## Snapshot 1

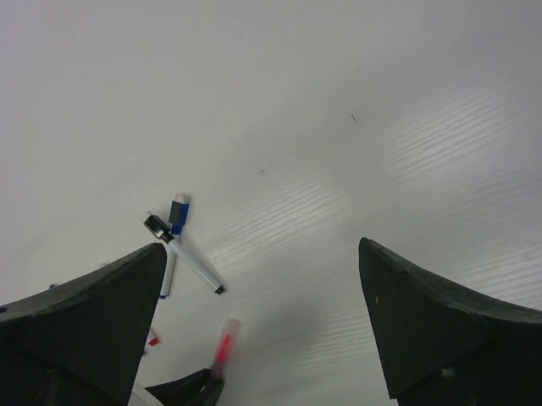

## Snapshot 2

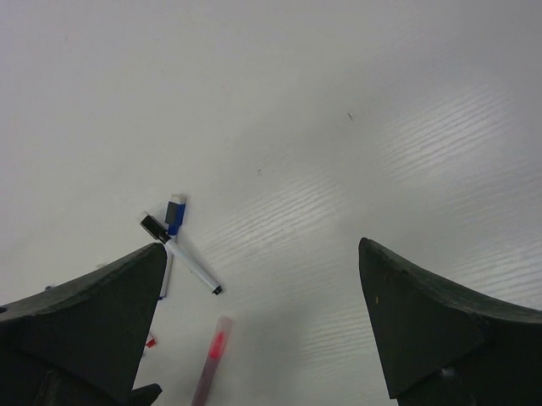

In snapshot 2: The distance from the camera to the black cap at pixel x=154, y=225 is 331 mm.
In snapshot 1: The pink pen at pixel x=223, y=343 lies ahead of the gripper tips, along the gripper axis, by 24 mm.
